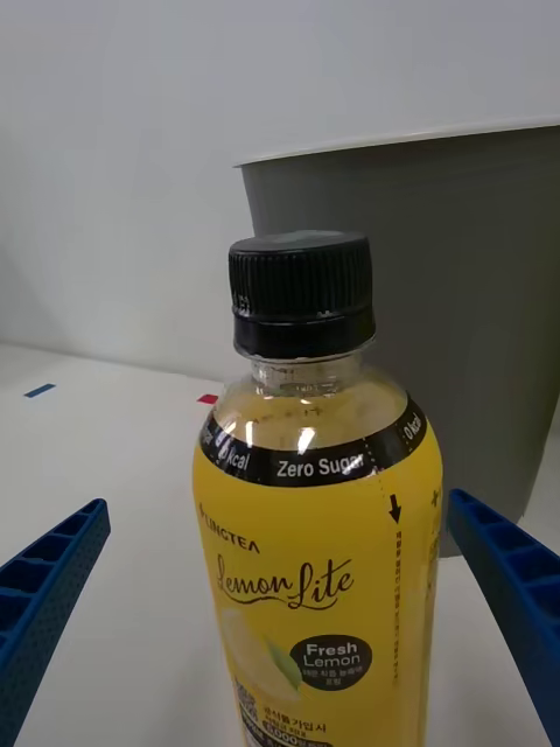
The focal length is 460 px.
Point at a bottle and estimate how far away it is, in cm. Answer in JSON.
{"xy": [320, 507], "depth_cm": 8.8}
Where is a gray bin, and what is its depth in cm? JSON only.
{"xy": [467, 260], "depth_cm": 18.9}
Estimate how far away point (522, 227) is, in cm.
18.3
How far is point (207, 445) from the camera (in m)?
0.10
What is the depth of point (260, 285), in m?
0.09
